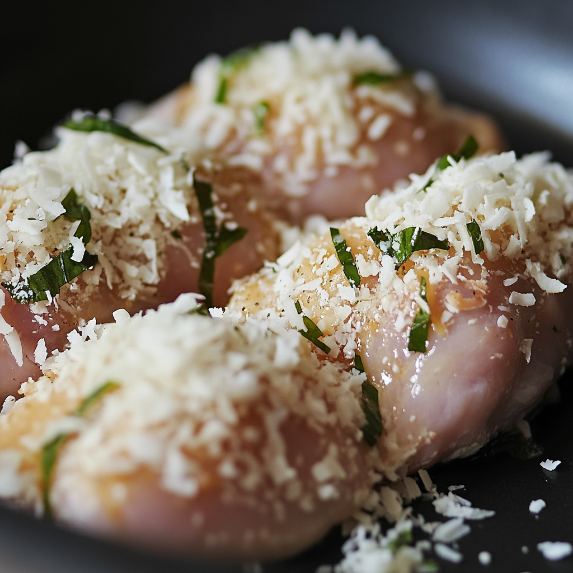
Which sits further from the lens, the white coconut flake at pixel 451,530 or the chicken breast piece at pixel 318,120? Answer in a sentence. The farther one is the chicken breast piece.
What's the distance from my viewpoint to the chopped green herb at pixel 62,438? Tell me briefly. Somewhere near 21.2 cm.
